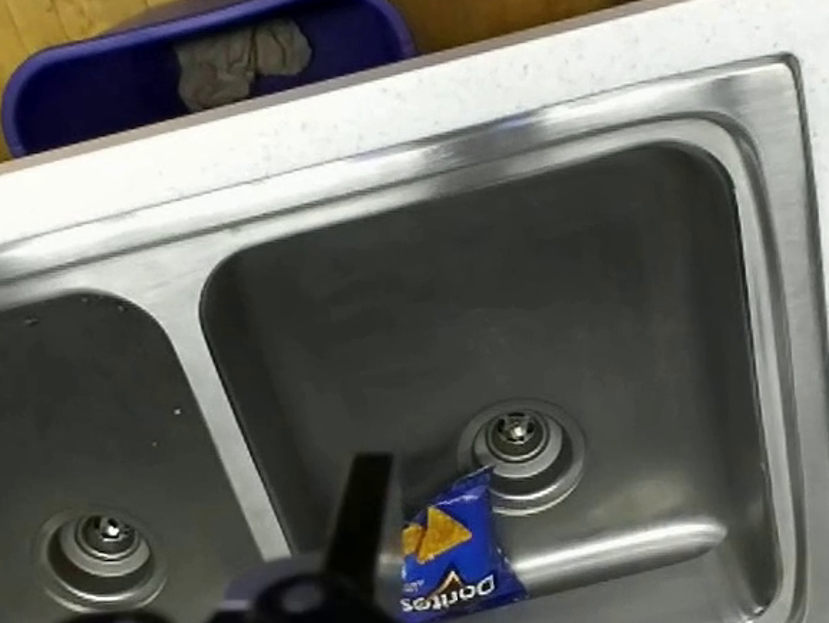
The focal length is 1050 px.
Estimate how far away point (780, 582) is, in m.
0.789
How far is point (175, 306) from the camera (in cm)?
64.4
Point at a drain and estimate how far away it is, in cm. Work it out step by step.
Position in the image: (522, 437)
Edge pixels: (492, 475), (572, 421)
Size in the image = √((572 − 492)² + (475 − 421)²) = 97 px
Physical size ≈ 8.1 cm
Distance = focal length × physical size / size in the image = 1050 × 8.1 / 97 = 87.7 cm
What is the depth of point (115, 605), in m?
0.900
